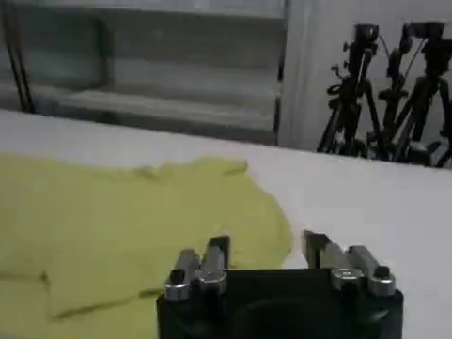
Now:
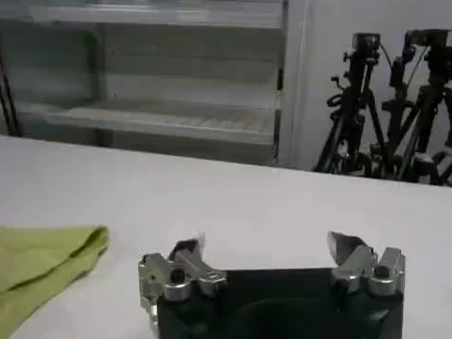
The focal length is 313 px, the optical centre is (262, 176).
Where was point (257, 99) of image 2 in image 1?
[259, 86]
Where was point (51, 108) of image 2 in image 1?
[62, 91]
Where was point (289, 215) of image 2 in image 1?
[283, 187]
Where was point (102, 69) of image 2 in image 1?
[111, 55]
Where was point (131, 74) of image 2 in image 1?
[138, 60]
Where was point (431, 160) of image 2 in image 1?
[425, 148]
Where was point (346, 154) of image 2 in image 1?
[343, 141]
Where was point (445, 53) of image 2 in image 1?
[441, 45]
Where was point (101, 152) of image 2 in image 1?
[113, 131]
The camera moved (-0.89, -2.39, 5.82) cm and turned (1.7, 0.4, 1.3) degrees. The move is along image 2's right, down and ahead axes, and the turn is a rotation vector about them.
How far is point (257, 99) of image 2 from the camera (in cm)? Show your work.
In image 1: (259, 86)
Lens distortion: small
Without the rotation = (259, 86) rotated by (-1.7, -0.4, -1.3) degrees = (255, 96)
Parallax in y = 96 - 99 = -3 px, too small to triangulate
Depth ~ 137.0 cm
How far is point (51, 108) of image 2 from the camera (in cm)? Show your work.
In image 1: (62, 91)
Lens distortion: small
Without the rotation = (62, 91) rotated by (-1.7, -0.4, -1.3) degrees = (59, 105)
Parallax in x = 59 - 51 = 8 px, too small to triangulate
Depth ~ 123.5 cm
